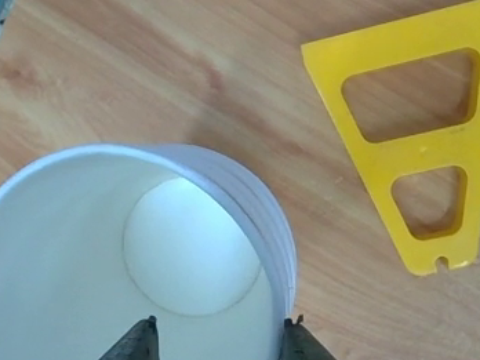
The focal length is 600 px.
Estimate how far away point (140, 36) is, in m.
0.311
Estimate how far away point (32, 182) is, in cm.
15.8
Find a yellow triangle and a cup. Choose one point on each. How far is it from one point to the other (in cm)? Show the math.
Yellow triangle: at (468, 25), depth ≈ 27.5 cm
Cup: at (122, 235), depth ≈ 24.9 cm
Gap in the image plane ≈ 18.5 cm
Depth gap = 27.5 − 24.9 = 2.6 cm
Straight-line distance = √(gap in the image plane² + depth gap²) = √(18.5² + 2.6²) = 18.7 cm
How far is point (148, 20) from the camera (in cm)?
30.9
